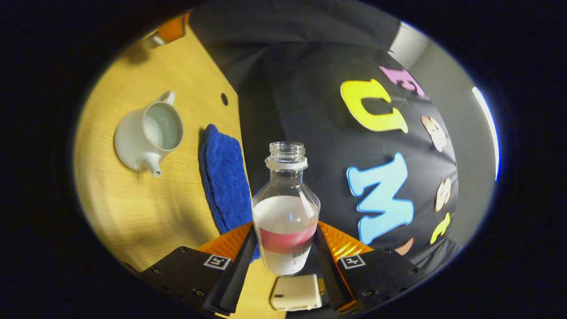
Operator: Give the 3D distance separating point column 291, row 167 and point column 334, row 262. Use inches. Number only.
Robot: 3.1
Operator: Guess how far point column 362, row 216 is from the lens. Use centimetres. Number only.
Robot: 41.5
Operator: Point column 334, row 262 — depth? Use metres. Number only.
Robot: 0.064
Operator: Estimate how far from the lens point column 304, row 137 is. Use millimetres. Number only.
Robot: 508
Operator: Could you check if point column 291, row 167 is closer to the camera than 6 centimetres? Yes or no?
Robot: No
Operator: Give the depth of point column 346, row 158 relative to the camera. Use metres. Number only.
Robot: 0.470
